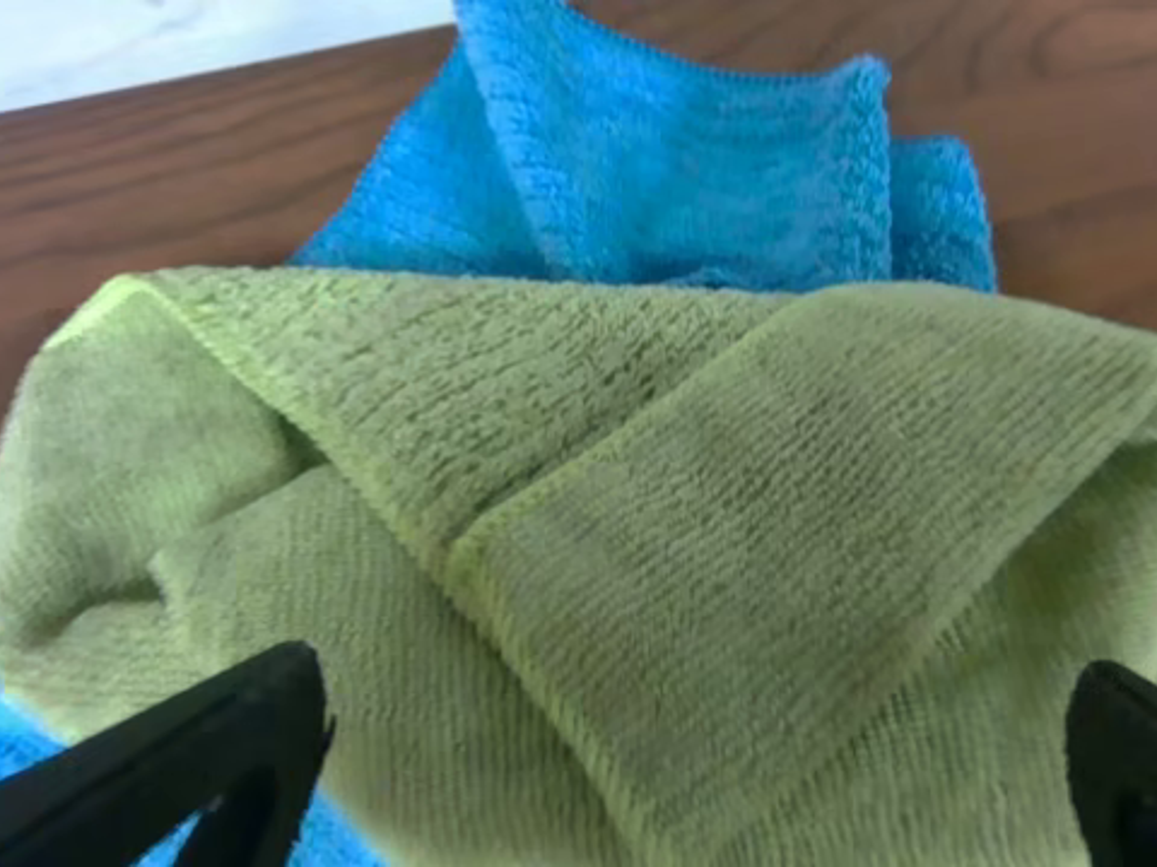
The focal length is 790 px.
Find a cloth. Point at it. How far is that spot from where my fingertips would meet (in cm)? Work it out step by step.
Where the fingertips would meet: at (690, 717), depth ~ 9.5 cm
Cloth: at (589, 160), depth ~ 18.3 cm
Ahead = object depth - fingertip depth = 18.3 - 9.5 = 8.8 cm
Right of the fingertips ~ -2.4 cm
Down from the fingertips ~ -9.8 cm
Straight-line distance = sqrt(ahead**2 + right**2 + down**2) = sqrt(8.8**2 + (-2.4)**2 + (-9.8)**2) = 13.4 cm
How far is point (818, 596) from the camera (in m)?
0.115
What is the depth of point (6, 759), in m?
0.141
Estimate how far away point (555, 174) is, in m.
0.176
